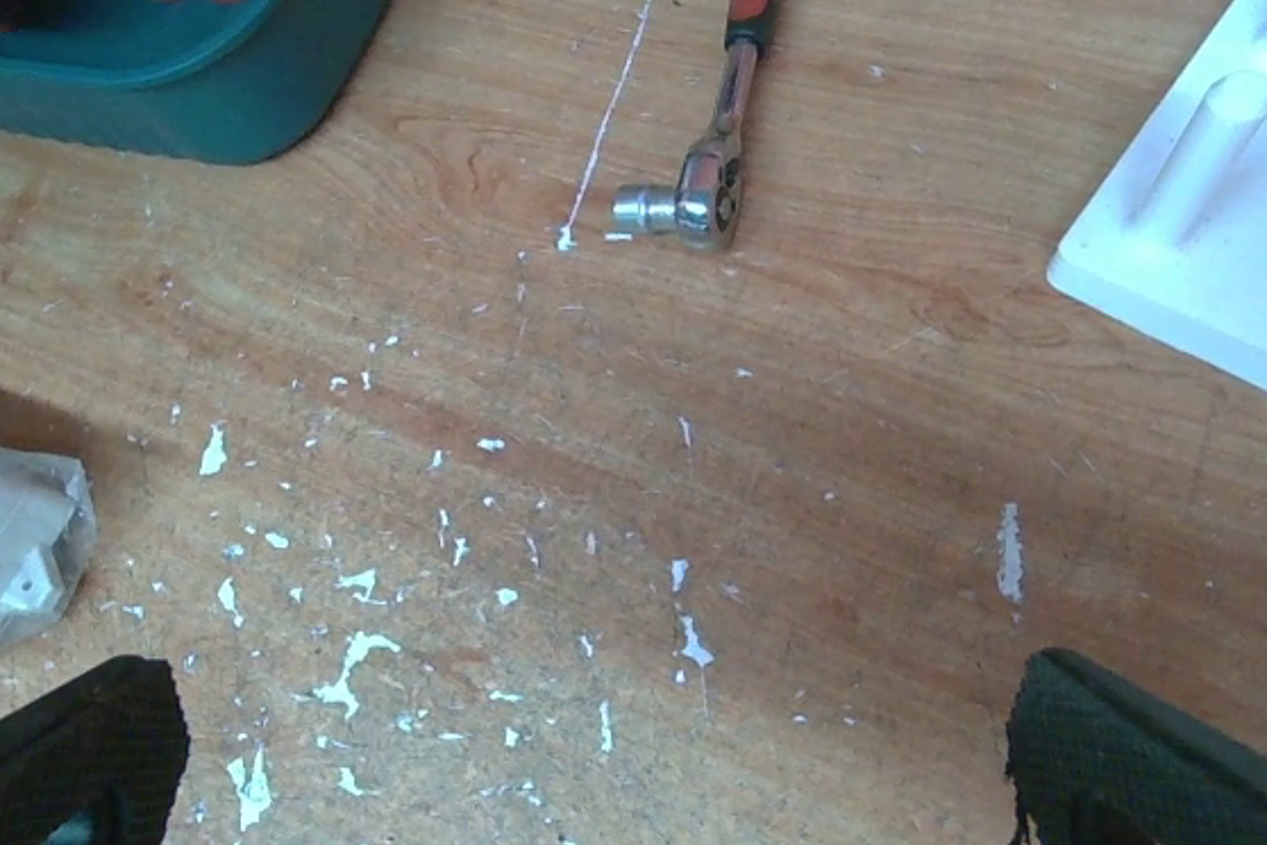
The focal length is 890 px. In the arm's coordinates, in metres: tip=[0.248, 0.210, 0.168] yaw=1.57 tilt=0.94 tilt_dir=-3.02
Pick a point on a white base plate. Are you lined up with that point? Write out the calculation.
White base plate: pixel (1234, 294)
Going straight down, the gripper lands at: (708, 772)
Offset right in the image ≈ 0.153 m
Offset up in the image ≈ 0.117 m
Image right, in the arm's axes = (cos(yaw), sin(yaw)) = (cos(1.57), sin(1.57)) = (0.001, 1.000)
Image up, in the arm's axes = (-sin(yaw), cos(yaw)) = (-1.000, 0.001)
Move = offset right × image right + offset up × image up = 0.153 × (0.001, 1.000) + 0.117 × (-1.000, 0.001) = (-0.117, 0.153) m
Goal = tip + move = (0.248, 0.210) + (-0.117, 0.153) = (0.131, 0.363) m
Length of the move = √((-0.117)² + 0.153²) = 0.193 m
Lined up (within 0.02 m)? 0.193 ≥ 0.02, so no
